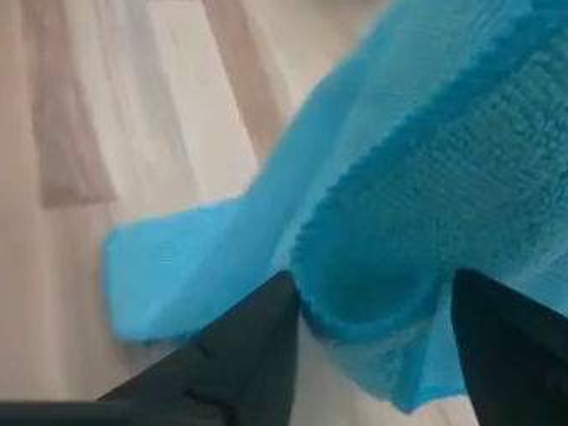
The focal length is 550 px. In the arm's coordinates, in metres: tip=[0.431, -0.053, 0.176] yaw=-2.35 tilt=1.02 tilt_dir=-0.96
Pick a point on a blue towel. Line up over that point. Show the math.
Blue towel: pixel (497, 146)
Going straight down, the gripper lands at: (378, 287)
Error right in the image ≈ 0.011 m
Error up in the image ≈ 0.013 m
Image right, in the arm's axes = (cos(yaw), sin(yaw)) = (cos(-2.35), sin(-2.35)) = (-0.703, -0.711)
Image up, in the arm's axes = (-sin(yaw), cos(yaw)) = (0.711, -0.703)
Move = error right × image right + error up × image up = 0.011 × (-0.703, -0.711) + 0.013 × (0.711, -0.703) = (0.002, -0.017) m
New position = tip + move = (0.431, -0.053) + (0.002, -0.017) = (0.433, -0.070) m
Distance to move = √(0.002² + (-0.017)²) = 0.017 m
Lined up to begin with (within 0.02 m)? 0.017 < 0.02, so yes
